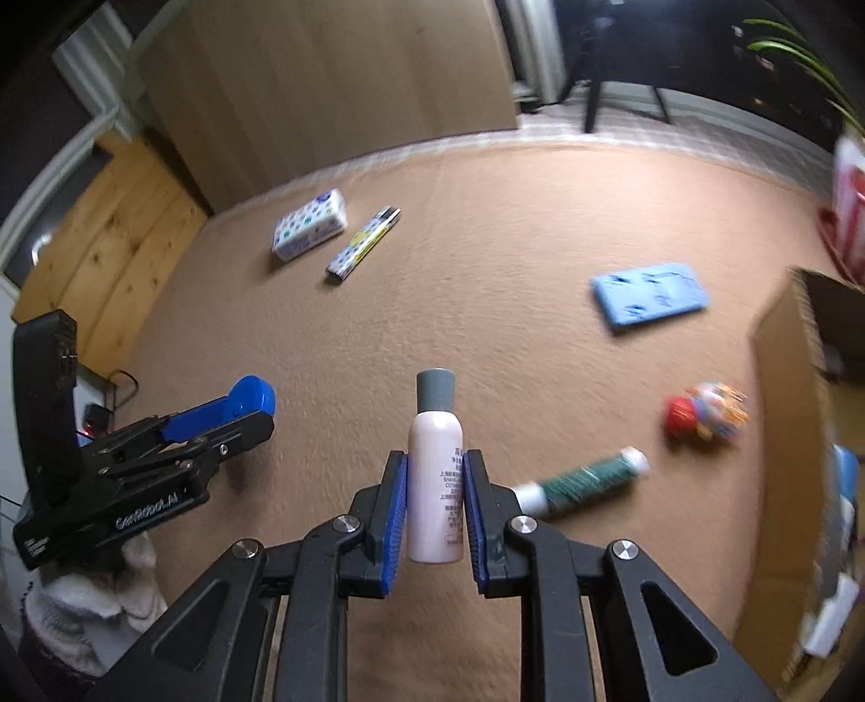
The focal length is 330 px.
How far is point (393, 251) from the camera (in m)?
0.262
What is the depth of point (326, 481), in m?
0.193
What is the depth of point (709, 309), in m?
0.161
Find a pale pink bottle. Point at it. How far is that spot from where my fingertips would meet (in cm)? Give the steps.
Where the fingertips would meet: at (437, 467), depth ≈ 12.9 cm
Pale pink bottle: at (433, 515), depth ≈ 10.3 cm
Forward = object depth - fingertip depth = 10.3 - 12.9 = -2.6 cm
Right of the fingertips ≈ -0.1 cm
Down from the fingertips ≈ 0.9 cm
Total distance = √(forward² + right² + down²) = √((-2.6)² + (-0.1)² + 0.9²) = 2.8 cm
